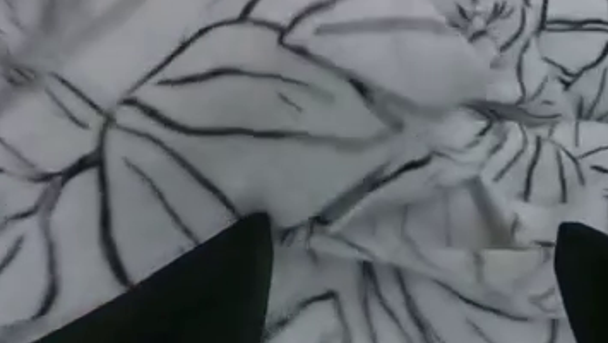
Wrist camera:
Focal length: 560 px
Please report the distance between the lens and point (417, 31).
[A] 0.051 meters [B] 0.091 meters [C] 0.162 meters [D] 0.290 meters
[B]
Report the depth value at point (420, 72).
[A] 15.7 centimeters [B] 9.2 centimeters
[B]
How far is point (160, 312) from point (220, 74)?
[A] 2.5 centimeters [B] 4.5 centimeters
[B]
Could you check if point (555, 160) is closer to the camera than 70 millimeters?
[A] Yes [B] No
[B]
